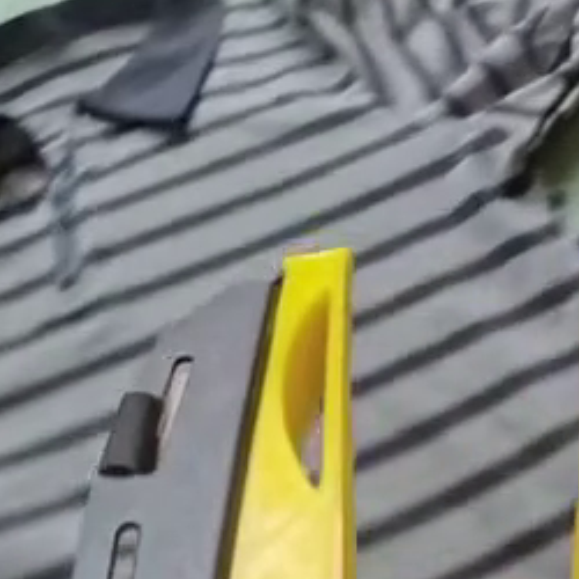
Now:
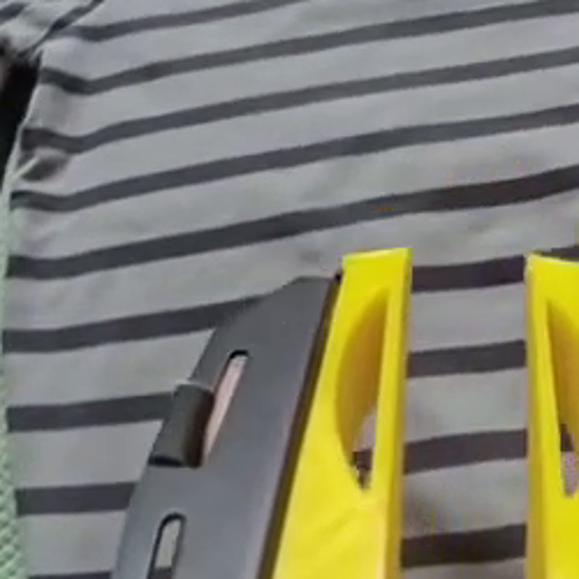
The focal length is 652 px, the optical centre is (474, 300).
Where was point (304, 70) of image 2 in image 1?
out of view
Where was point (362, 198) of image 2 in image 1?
out of view
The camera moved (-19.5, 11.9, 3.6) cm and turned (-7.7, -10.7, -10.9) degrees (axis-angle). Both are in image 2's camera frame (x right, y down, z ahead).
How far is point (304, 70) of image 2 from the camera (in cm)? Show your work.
Match in image 1: out of view, so can't triangulate
Estimated depth ≈ 32.9 cm
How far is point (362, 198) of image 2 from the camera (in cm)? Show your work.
Match in image 1: out of view, so can't triangulate
Estimated depth ≈ 29.9 cm
